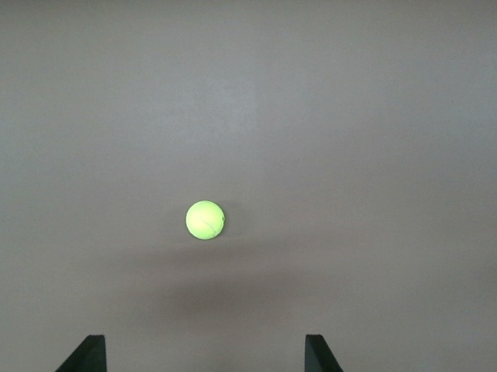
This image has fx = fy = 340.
- Does pointing the jaws straight at the tennis ball require an upward or a downward shift in the gripper camera image?
- Up
- How far past the fingertips, in the pointing direction, is the tennis ball? Measure in centimetres.
- About 39 centimetres
- The gripper must shift which way to line up with the tennis ball, left or right?
- Left
